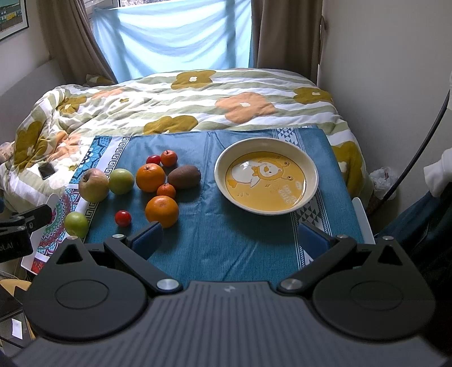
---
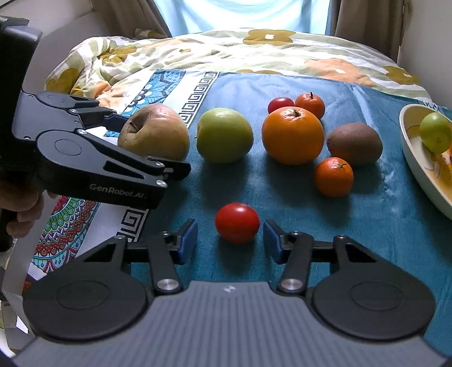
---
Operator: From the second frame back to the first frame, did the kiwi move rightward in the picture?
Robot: No.
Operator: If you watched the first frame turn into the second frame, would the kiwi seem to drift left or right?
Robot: Right.
